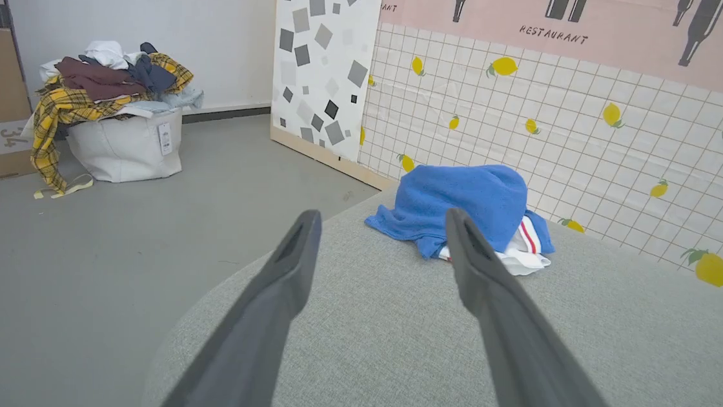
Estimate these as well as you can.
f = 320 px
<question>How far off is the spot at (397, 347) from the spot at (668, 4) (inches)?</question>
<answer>38.1</answer>
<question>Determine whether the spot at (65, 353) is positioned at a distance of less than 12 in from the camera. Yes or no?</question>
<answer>no</answer>
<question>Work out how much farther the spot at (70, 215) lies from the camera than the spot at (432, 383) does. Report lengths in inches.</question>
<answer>27.9</answer>
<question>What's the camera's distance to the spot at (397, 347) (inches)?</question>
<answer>10.3</answer>
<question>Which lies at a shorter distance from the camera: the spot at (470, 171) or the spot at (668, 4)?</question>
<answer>spot at (470, 171)</answer>
